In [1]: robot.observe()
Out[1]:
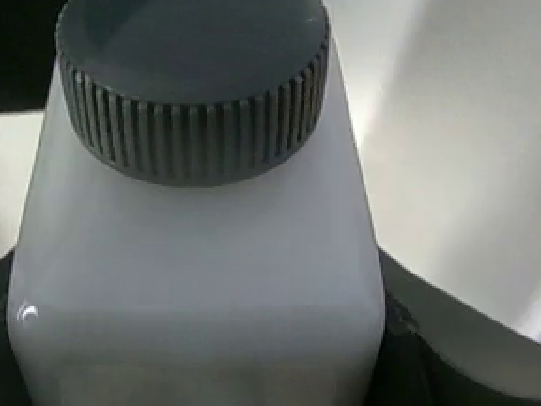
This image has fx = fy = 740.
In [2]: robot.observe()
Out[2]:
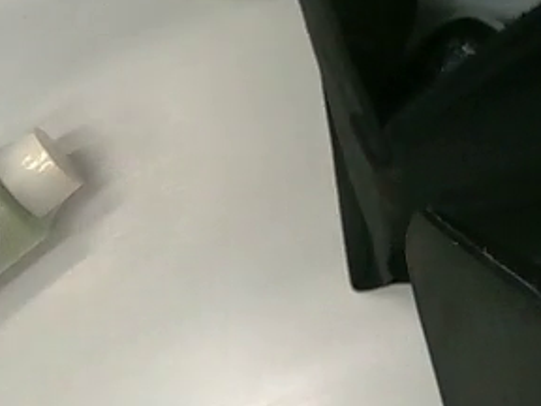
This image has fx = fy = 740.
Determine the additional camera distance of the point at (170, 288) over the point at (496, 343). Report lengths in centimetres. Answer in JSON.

{"result_cm": 34.2}

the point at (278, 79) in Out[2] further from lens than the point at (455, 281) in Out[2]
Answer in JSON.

{"result": true}

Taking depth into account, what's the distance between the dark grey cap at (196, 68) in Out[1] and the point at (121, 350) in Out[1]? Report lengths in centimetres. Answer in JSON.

{"result_cm": 3.1}

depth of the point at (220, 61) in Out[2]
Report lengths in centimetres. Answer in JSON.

{"result_cm": 47.9}

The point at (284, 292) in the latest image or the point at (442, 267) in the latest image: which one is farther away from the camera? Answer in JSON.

{"result": "point at (284, 292) in the latest image"}

